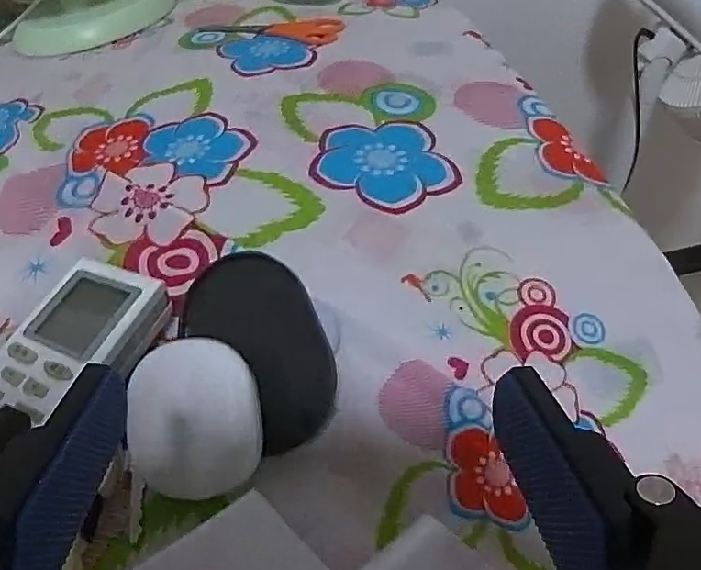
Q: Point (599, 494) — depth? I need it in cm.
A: 7.7 centimeters
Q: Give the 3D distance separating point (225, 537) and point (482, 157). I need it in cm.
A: 24.2 centimeters
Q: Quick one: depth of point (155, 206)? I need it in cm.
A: 27.8 centimeters
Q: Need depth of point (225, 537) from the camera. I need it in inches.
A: 5.8 inches
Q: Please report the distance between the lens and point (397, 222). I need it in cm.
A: 27.1 centimeters
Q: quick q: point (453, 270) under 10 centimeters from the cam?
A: nope
